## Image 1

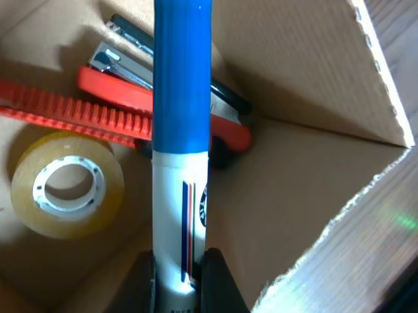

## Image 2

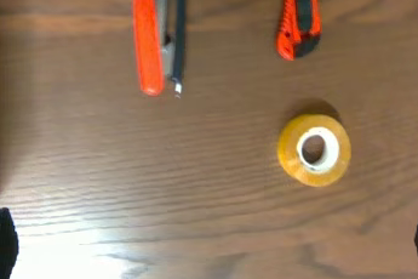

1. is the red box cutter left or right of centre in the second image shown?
right
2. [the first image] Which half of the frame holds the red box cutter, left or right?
left
